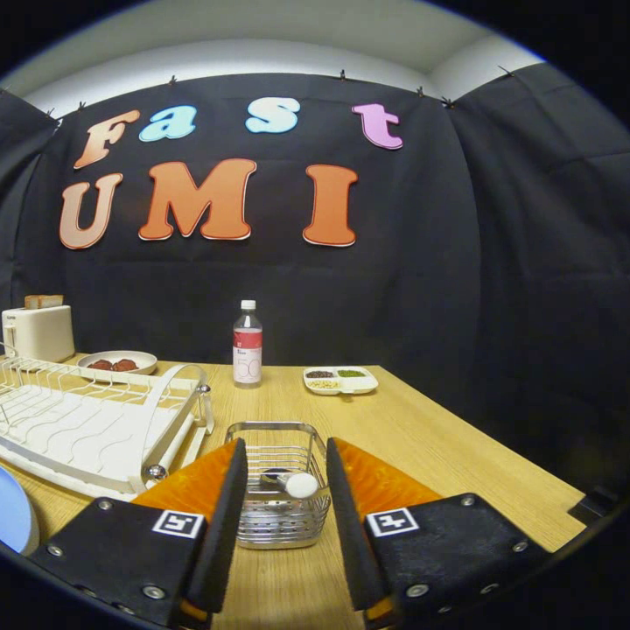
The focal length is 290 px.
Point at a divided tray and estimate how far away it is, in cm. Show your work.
Location: (340, 380)
Edges: (303, 381), (377, 381)
Apparent size = 377 − 303 = 74 px
Physical size ≈ 15.2 cm
Distance = focal length × physical size ÷ apparent size = 290 × 15.2 ÷ 74 = 59.6 cm
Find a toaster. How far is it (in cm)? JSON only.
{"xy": [38, 331], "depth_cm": 47.5}
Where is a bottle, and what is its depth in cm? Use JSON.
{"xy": [247, 343], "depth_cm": 53.8}
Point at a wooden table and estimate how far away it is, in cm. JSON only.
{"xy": [434, 446], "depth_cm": 31.5}
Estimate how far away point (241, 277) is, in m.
0.769
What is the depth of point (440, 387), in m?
0.786
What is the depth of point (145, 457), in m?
0.169
